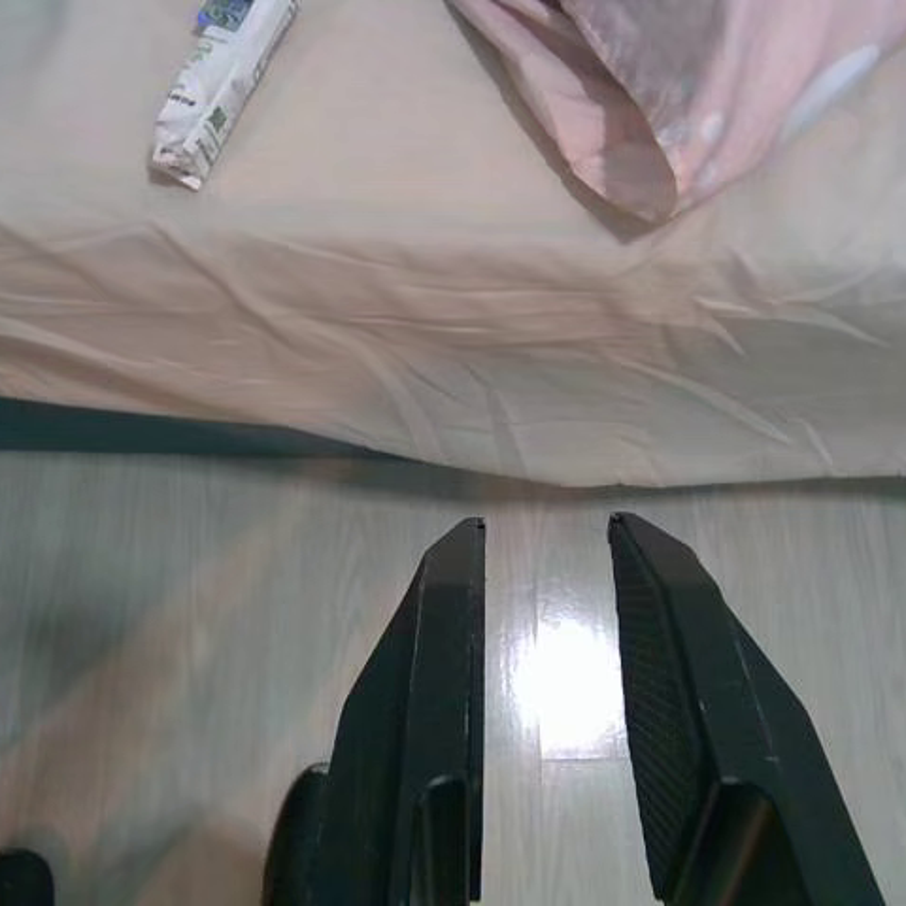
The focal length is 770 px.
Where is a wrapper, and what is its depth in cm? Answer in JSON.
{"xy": [223, 85], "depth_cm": 39.1}
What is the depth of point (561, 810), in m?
0.667
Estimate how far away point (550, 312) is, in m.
0.428
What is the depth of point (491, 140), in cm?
41.2
